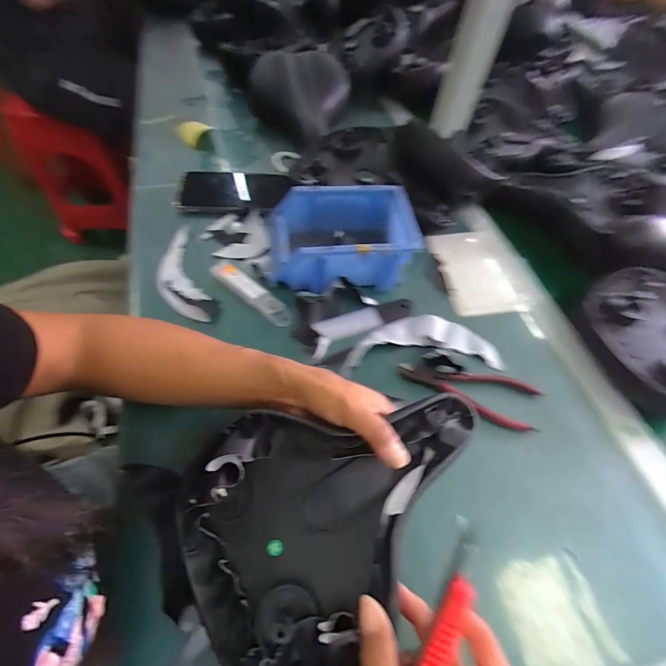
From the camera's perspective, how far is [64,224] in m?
1.453

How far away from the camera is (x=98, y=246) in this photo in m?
1.483

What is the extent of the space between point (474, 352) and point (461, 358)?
0.96 inches

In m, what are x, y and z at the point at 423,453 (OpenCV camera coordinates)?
(0.073, 0.096, 0.270)

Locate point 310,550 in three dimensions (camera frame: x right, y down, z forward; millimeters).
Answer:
(-17, 158, 244)

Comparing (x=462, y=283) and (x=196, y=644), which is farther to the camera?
(x=462, y=283)

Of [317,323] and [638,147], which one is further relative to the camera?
[638,147]

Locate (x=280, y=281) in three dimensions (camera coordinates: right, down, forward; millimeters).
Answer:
(-65, -63, 413)

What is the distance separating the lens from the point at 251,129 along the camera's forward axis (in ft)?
2.158

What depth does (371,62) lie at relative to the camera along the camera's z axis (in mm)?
735

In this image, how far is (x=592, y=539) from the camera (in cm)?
31.5

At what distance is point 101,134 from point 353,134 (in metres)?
1.048

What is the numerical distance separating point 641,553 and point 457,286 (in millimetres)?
330

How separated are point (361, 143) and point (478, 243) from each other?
0.818ft

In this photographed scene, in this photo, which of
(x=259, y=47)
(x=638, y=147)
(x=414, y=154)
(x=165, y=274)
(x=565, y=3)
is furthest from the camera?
(x=565, y=3)

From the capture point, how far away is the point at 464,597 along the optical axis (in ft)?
0.579

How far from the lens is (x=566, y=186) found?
1.788 ft

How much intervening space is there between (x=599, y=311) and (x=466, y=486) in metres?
0.277

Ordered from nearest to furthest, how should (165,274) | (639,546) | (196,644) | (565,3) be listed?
(196,644) → (639,546) → (165,274) → (565,3)

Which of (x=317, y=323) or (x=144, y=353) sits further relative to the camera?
(x=317, y=323)

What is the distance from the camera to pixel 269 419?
10.55 inches

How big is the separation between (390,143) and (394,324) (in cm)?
30.4

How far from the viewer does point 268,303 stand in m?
0.413
